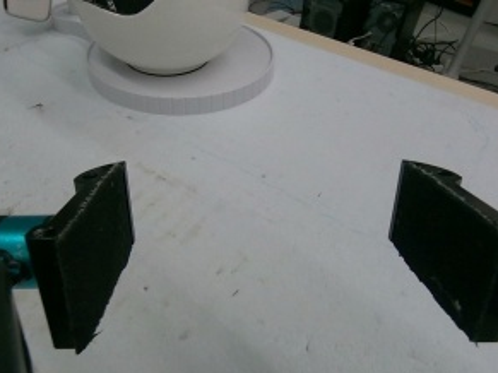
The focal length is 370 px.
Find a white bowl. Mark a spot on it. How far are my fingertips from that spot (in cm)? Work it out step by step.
Where the fingertips would meet: at (261, 226), depth ≈ 11.2 cm
White bowl: at (165, 38), depth ≈ 25.4 cm
Forward = object depth - fingertip depth = 25.4 - 11.2 = 14.2 cm
Right of the fingertips ≈ -5.5 cm
Down from the fingertips ≈ -12.1 cm
Total distance = √(forward² + right² + down²) = √(14.2² + (-5.5)² + (-12.1)²) = 19.4 cm
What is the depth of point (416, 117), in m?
0.30
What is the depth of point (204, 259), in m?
0.20
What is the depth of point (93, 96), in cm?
30.3
